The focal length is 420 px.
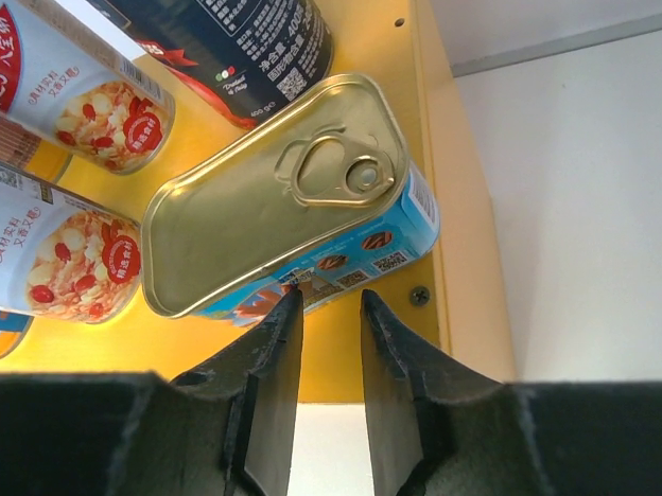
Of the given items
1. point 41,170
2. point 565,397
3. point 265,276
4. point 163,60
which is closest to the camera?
point 565,397

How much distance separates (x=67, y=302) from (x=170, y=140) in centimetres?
11.0

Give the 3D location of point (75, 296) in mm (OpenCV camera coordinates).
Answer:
(-122, 23, 198)

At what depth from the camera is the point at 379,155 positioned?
0.12 meters

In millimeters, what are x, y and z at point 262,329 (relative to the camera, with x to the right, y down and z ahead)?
(-17, 20, 103)

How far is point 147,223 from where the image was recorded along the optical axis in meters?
0.16

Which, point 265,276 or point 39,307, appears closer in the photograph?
point 265,276

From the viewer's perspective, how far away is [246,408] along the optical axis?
4.8 cm

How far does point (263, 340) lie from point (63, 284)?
144mm

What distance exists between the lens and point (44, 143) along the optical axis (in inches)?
11.08

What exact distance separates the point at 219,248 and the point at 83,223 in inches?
3.84

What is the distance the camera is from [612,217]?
17.28 inches

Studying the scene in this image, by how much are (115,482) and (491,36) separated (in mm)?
644

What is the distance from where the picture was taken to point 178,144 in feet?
0.81

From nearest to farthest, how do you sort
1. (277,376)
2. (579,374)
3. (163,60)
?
(277,376) < (163,60) < (579,374)

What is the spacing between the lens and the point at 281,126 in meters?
0.14

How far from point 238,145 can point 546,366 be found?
409 millimetres

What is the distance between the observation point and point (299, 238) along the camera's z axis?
12.6 cm

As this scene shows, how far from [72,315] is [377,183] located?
0.577ft

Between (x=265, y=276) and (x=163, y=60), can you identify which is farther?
(x=163, y=60)

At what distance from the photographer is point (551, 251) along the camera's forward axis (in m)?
0.46

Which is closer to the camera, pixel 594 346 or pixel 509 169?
pixel 594 346

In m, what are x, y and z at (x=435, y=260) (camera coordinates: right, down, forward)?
(0.038, 0.004, 0.152)
